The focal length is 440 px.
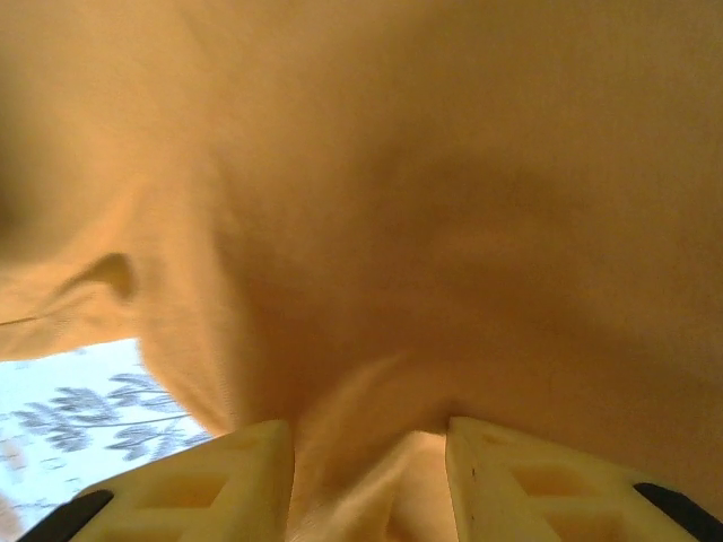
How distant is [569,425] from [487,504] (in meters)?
0.044

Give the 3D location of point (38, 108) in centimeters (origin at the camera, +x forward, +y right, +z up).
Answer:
(11.9, -8.9, 4.4)

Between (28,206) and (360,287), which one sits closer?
(360,287)

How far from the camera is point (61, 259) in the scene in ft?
0.430

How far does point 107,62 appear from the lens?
0.109 m

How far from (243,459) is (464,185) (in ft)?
0.222

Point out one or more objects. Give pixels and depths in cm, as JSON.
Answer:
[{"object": "shirt", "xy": [362, 395], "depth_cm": 10.9}]

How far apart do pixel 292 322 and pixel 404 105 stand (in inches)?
2.32

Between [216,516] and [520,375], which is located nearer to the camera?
[216,516]

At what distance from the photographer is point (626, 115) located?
82 mm

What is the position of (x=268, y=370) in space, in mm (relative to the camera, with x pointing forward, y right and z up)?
(115, -25, -26)

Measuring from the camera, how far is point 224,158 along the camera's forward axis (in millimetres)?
108

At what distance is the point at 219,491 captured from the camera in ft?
0.232

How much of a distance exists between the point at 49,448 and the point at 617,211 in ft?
0.653

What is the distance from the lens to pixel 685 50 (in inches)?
3.03

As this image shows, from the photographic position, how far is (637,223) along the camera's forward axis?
0.086m

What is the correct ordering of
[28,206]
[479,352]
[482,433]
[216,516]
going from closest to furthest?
[216,516] → [482,433] → [479,352] → [28,206]

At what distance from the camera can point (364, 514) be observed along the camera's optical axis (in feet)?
0.357
